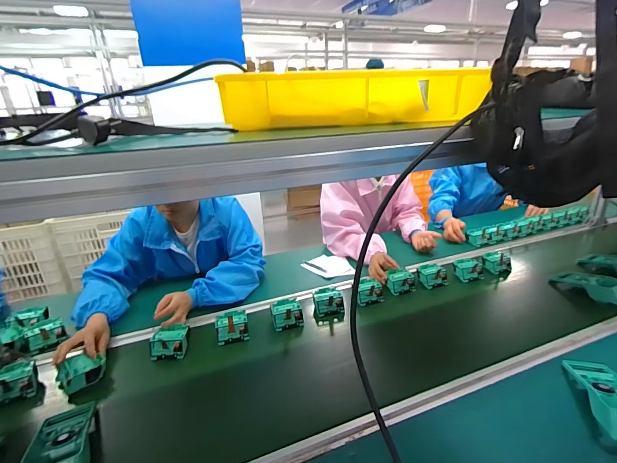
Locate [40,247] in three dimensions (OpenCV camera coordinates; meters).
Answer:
(-1.144, 0.068, 1.553)

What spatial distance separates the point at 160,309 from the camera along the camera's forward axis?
2.906 ft

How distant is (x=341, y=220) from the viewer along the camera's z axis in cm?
125.6

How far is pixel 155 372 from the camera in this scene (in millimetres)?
770

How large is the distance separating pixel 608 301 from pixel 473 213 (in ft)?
2.451

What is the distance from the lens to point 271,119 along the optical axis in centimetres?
51.1

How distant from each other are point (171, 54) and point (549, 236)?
1659 mm

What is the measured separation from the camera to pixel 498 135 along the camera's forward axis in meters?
0.431

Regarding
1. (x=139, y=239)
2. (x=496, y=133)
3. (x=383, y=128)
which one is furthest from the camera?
(x=139, y=239)

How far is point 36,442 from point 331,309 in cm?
61.4

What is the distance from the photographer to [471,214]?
1.544 meters

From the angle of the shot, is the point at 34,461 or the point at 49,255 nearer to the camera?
the point at 34,461

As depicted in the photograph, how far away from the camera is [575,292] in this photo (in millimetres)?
924

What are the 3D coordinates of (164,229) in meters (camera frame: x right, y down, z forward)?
(-0.424, -0.005, 1.056)

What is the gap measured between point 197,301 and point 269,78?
2.171ft

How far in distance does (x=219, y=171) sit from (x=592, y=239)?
4.664ft

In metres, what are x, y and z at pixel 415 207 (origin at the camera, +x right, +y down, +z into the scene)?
(0.433, -0.095, 1.367)

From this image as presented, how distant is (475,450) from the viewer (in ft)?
1.829

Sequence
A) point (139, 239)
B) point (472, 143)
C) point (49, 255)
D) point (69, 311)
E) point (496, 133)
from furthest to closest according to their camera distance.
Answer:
point (49, 255) > point (139, 239) > point (69, 311) > point (472, 143) > point (496, 133)

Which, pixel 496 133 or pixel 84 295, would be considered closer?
pixel 496 133

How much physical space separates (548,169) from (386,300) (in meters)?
0.595

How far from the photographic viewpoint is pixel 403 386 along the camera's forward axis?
0.914 m

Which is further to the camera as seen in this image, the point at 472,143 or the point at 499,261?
the point at 499,261
